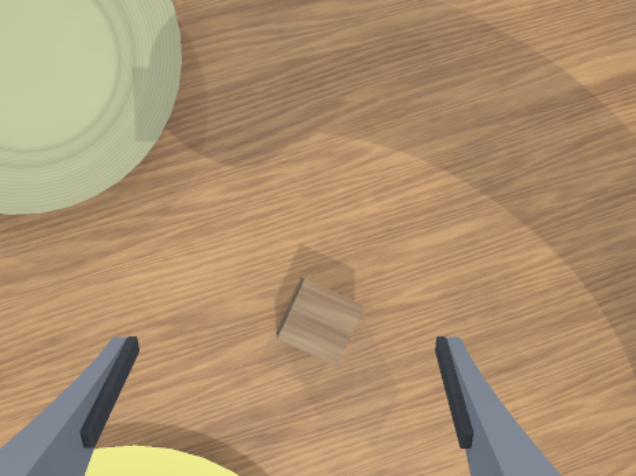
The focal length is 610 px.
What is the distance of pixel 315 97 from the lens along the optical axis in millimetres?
313

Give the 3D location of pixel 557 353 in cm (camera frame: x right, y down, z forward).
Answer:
(12.6, 6.1, 31.9)

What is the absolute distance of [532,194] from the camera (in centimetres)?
32.1

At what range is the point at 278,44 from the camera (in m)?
0.313

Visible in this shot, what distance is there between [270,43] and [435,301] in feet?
0.511

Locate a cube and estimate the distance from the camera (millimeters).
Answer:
[319, 322], 278 millimeters

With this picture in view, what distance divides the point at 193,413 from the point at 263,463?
43mm

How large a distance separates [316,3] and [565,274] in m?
0.190

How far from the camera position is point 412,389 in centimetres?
31.1

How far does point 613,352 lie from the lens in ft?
1.054

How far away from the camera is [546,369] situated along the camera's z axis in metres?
0.318

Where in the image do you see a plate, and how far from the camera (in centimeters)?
(26, 67), 29.8 centimeters

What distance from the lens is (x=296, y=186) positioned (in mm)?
311

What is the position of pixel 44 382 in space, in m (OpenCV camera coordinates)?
(-0.133, 0.070, 0.296)

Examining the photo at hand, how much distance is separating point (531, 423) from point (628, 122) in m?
0.168

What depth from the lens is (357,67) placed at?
316mm
